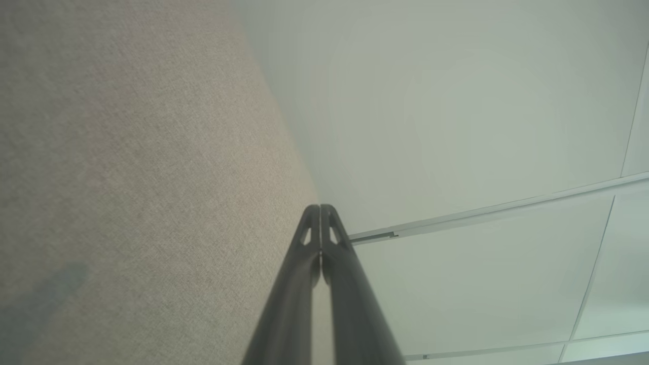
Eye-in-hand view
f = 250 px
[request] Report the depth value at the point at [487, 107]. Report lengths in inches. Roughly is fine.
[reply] Approx. 28 inches
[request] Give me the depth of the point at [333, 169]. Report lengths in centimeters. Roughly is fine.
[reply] Approx. 87 centimeters
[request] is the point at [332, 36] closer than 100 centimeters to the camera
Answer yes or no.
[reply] Yes
